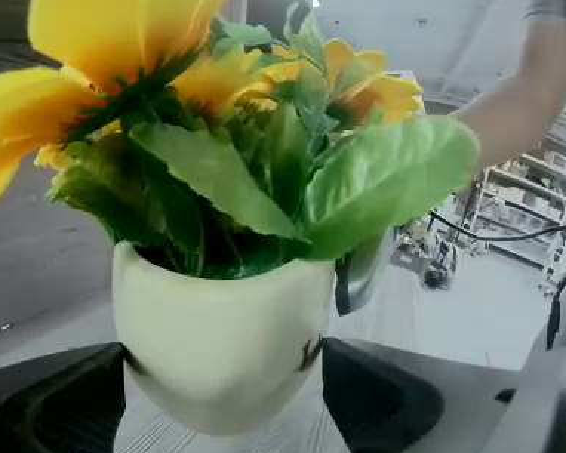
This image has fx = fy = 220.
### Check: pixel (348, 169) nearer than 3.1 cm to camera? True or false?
False.

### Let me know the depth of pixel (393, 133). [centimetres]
7.1 cm.

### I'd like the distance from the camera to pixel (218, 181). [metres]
0.061 m.

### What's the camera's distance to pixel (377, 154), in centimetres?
7.0 cm.

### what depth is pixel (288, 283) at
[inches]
2.5 in.

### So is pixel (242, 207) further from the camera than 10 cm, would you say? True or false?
False.

